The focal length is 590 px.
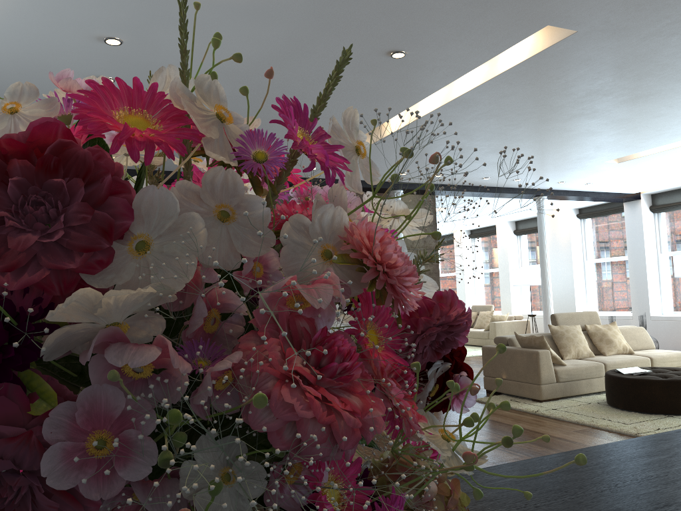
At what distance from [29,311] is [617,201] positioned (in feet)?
40.8

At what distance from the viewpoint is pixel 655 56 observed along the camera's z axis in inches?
177

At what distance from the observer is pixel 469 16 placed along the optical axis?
3.72 metres

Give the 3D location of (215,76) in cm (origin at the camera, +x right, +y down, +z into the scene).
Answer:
(-9, -13, 43)

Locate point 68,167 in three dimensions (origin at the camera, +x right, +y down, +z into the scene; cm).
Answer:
(-15, -5, 33)

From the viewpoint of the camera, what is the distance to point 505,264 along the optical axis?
14792mm

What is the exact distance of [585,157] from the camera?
7.88 metres

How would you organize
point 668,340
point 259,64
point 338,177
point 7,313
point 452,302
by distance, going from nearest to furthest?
1. point 7,313
2. point 452,302
3. point 259,64
4. point 338,177
5. point 668,340

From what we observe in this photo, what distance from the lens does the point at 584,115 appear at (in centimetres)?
596

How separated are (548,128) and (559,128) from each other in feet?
0.37

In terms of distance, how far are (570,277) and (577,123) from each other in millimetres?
7335

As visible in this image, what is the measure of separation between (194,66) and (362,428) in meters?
4.38

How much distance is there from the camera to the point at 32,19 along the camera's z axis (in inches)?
138

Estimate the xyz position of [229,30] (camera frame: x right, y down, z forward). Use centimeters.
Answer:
(-71, -143, 376)

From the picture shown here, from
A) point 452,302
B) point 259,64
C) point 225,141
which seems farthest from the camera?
point 259,64

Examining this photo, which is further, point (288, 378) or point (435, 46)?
point (435, 46)

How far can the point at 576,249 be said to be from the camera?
12886mm

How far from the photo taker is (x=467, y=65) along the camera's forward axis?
451 cm

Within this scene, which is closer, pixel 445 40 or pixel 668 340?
pixel 445 40

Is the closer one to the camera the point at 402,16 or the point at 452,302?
the point at 452,302

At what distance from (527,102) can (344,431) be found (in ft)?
18.5

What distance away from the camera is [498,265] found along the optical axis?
15.6m

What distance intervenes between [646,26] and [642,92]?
1.51m
